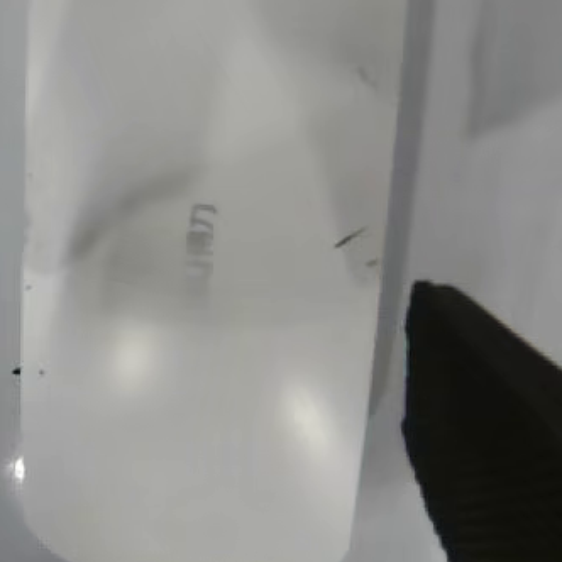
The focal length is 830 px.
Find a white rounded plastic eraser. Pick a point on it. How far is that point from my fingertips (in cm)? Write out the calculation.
Where the fingertips would meet: at (182, 341), depth ≈ 12.1 cm
White rounded plastic eraser: at (217, 24), depth ≈ 13.3 cm
Ahead = object depth - fingertip depth = 13.3 - 12.1 = 1.2 cm
Right of the fingertips ≈ 0.6 cm
Down from the fingertips ≈ -4.8 cm
Total distance = sqrt(ahead^2 + right^2 + down^2) = sqrt(1.2^2 + 0.6^2 + (-4.8)^2) = 5.0 cm
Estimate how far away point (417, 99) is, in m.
0.17
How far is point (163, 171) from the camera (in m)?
0.14
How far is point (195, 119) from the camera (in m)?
0.14
